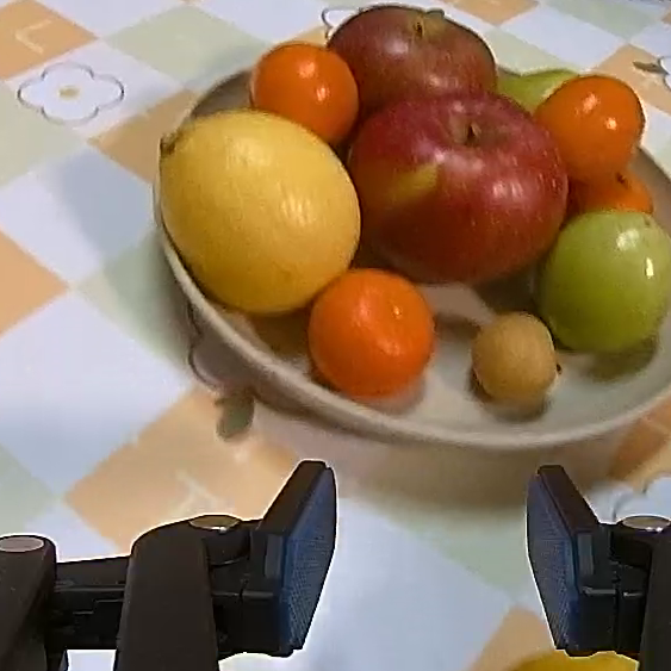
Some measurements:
- Looking at the lemon near (255, 197), how wide is it?
A) 0.097 meters
B) 0.053 meters
- B
- What is the direct line distance between the green apple near (607, 278) and the small orange near (368, 331)?
A) 0.052 meters
B) 0.078 meters
C) 0.116 meters
- B
- What depth would a depth sensor at the camera report for the small orange near (368, 331)?
A) 0.106 meters
B) 0.162 meters
C) 0.069 meters
D) 0.247 meters
- D
- how far away is the lemon near (255, 197) from the camera in this shot
A) 0.240 meters
B) 0.117 meters
C) 0.168 meters
- A
- Compute the depth of the green apple near (607, 278) in camera coordinates.
A) 0.273 meters
B) 0.145 meters
C) 0.041 meters
D) 0.077 meters
- A
